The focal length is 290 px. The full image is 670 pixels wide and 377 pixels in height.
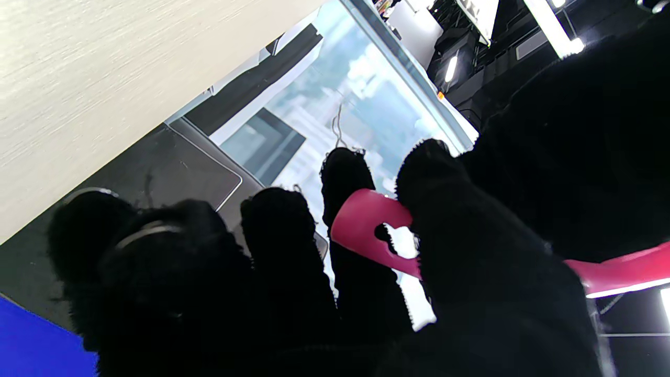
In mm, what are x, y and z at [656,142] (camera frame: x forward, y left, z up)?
(96, -114, 17)

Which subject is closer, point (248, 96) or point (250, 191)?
point (250, 191)

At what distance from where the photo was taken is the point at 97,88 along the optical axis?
246 mm

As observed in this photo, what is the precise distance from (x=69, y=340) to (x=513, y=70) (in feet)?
15.625

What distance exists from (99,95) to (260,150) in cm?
34.4

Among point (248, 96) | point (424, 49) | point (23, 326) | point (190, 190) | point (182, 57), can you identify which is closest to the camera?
point (23, 326)

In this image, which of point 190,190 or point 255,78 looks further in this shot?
point 255,78

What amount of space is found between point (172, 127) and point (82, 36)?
0.345 metres

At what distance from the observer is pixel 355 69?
2.945ft

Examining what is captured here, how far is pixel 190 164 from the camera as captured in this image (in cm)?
50.5

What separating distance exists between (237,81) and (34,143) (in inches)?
18.57

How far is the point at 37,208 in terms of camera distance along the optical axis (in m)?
0.302

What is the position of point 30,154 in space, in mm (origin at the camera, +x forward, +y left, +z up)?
(234, 246, 32)

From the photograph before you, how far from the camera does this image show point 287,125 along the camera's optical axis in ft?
2.163

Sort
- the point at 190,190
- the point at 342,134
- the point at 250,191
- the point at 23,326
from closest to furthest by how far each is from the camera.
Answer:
the point at 23,326
the point at 190,190
the point at 250,191
the point at 342,134

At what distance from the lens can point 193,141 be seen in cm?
52.8

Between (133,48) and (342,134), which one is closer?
(133,48)

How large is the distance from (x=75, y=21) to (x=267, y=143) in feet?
1.403

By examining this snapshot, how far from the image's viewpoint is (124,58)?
0.814ft

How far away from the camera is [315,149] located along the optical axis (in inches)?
26.02

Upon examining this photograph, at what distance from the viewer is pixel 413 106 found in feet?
3.158

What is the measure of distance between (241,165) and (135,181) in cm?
17.5

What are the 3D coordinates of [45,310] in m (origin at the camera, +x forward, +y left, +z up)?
(0.344, 0.344, -0.144)
